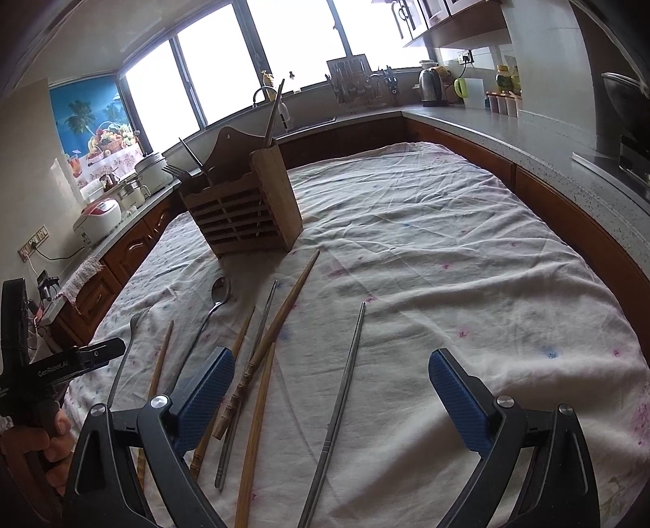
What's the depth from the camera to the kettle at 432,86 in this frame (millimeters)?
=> 948 mm
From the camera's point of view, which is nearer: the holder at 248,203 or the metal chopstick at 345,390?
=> the metal chopstick
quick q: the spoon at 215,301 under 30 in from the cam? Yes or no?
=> yes
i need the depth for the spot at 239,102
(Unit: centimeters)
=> 159 cm
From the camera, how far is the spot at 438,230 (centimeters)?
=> 28 cm
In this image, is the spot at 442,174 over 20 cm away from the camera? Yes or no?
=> yes
